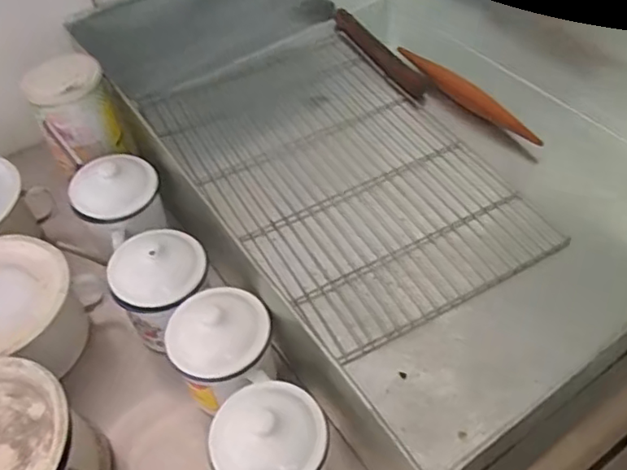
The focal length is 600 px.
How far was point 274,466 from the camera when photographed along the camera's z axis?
20.58 inches

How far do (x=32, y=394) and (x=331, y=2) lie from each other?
90.6cm

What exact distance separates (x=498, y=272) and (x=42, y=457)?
21.37 inches

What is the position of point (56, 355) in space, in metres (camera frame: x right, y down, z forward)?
(-0.286, 0.134, 0.677)

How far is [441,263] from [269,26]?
0.630 m

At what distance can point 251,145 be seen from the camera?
3.189 feet

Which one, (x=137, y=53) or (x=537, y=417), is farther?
(x=137, y=53)

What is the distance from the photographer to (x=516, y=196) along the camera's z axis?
856mm

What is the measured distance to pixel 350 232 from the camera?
0.828 metres

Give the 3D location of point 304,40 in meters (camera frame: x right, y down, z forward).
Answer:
(-0.017, -0.377, 1.167)

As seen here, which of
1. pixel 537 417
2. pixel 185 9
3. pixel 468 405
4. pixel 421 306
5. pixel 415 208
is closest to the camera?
pixel 537 417

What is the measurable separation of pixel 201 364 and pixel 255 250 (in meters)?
0.253

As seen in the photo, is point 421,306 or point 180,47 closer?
point 421,306

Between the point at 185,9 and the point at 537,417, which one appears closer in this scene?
the point at 537,417

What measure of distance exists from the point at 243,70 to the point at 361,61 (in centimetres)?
22.2

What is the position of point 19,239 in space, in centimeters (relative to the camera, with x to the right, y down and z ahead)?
(-34.7, 0.5, 72.2)

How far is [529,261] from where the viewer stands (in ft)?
2.505

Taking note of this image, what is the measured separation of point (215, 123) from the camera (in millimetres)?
1020

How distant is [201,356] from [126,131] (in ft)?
1.437

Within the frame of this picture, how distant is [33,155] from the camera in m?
1.037

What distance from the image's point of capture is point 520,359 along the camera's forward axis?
667 millimetres

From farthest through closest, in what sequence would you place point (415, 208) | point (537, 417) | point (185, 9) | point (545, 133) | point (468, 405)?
1. point (185, 9)
2. point (545, 133)
3. point (415, 208)
4. point (468, 405)
5. point (537, 417)

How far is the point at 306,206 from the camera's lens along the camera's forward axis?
86.7 centimetres
